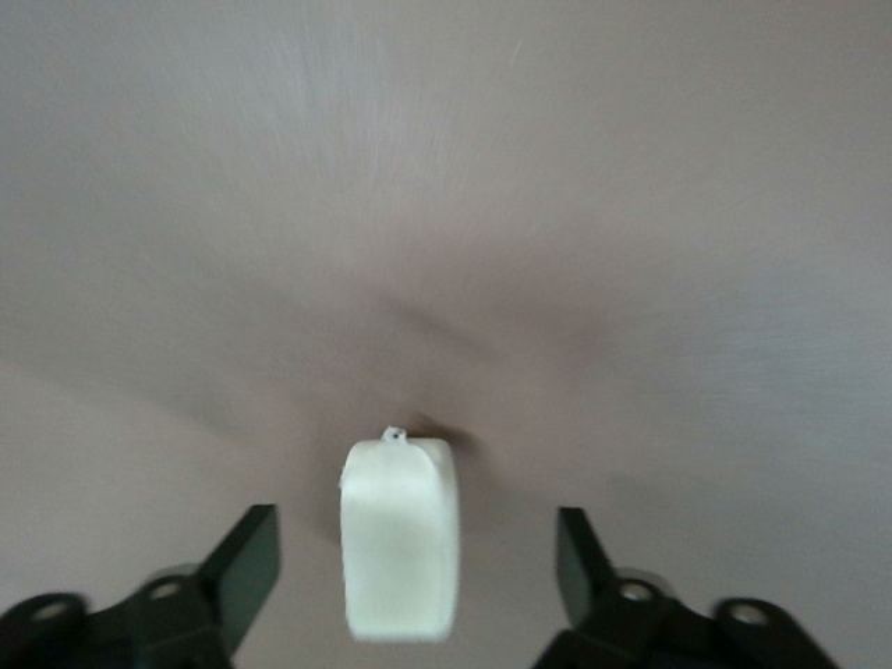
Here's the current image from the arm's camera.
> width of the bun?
1.5 inches.
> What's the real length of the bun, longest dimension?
2.7 inches.
